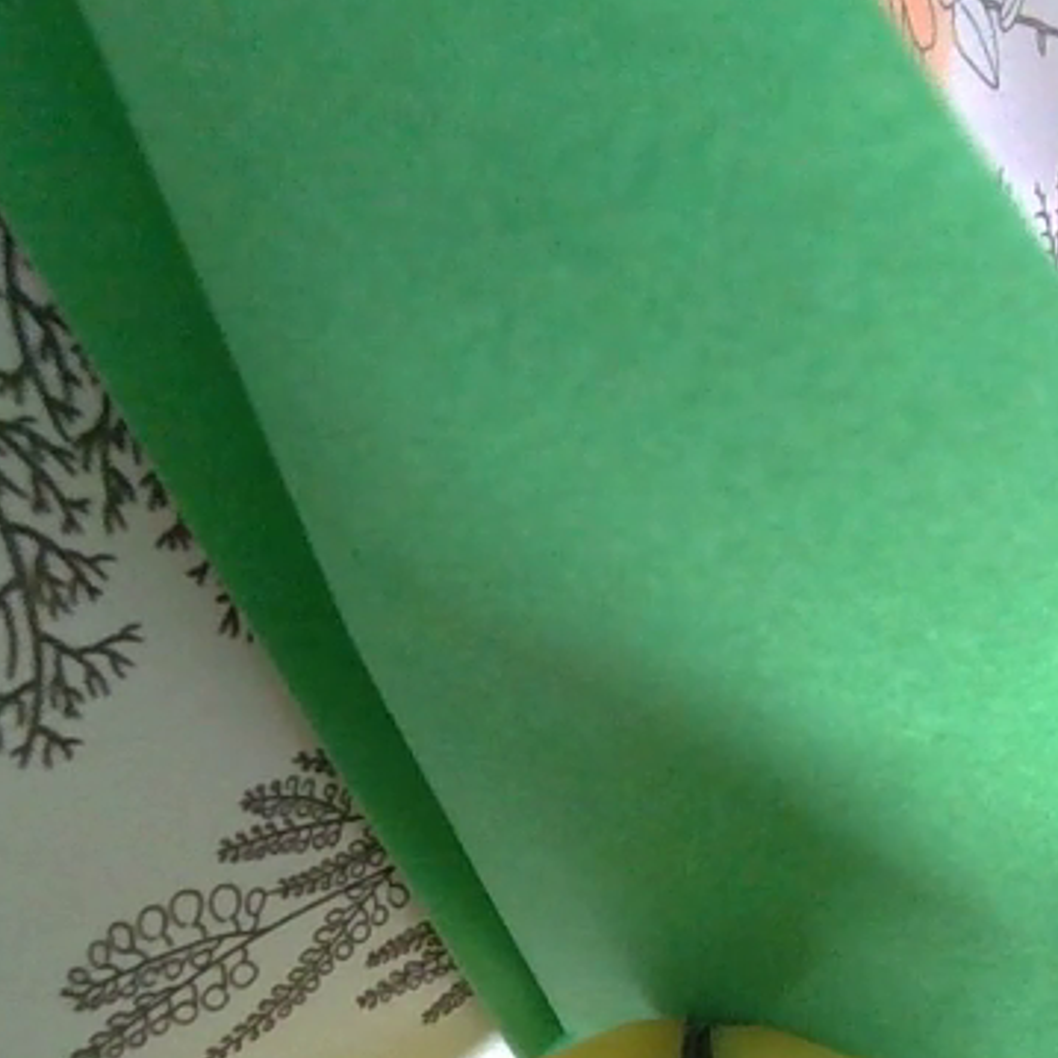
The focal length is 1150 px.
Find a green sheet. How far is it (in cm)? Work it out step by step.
Pixel: (838, 676)
Edges: (280, 663), (999, 190)
Apparent size = sqrt((999 - 280)^2 + (663 - 190)^2) = 861 px
Physical size: about 5.1 cm
Depth = focal length * physical size / apparent size = 1150 * 5.1 / 861 = 6.8 cm
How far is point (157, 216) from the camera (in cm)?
6.2
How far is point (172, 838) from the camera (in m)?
0.072
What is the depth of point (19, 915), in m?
0.066
